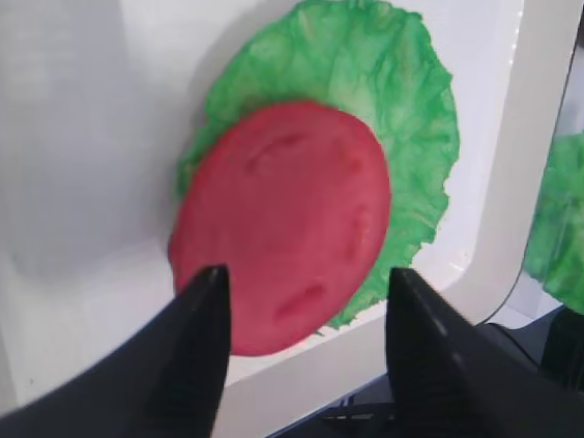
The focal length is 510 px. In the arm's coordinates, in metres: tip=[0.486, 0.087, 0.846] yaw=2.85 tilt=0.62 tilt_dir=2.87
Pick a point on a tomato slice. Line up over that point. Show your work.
Tomato slice: at (285, 224)
Spot straight below the gripper: (253, 243)
Error right in the image: about 0.009 m
Error up in the image: about 0.004 m
Image right, in the arm's axes = (cos(yaw), sin(yaw)) = (cos(2.85), sin(2.85)) = (-0.958, 0.287)
Image up, in the arm's axes = (-sin(yaw), cos(yaw)) = (-0.287, -0.958)
Move = error right * image right + error up * image up = 0.009 * (-0.958, 0.287) + 0.004 * (-0.287, -0.958) = (-0.010, -0.001) m
Target = tip + move = (0.486, 0.087) + (-0.010, -0.001) = (0.476, 0.086) m
Distance to move = sqrt((-0.010)^2 + (-0.001)^2) = 0.010 m
Lined up already (within 0.02 m)? 0.010 < 0.02, so yes
